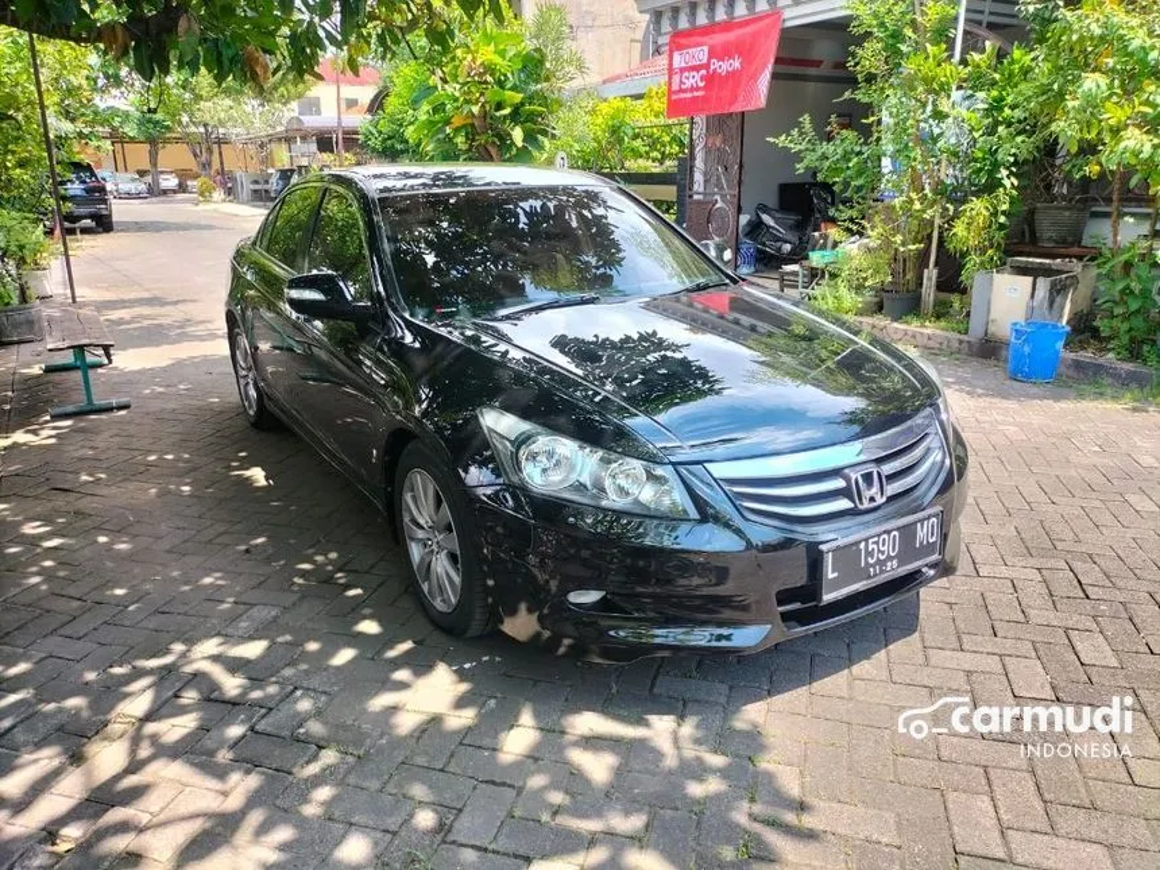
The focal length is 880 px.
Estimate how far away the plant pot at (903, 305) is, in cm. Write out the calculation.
Endpoints: (882, 305), (920, 305)
Physical size ≈ 36.2 cm
Size in the image = 920 - 882 = 38 px
Distance from the camera = focal length × physical size / size in the image = 880 × 36.2 / 38 = 838.3 cm
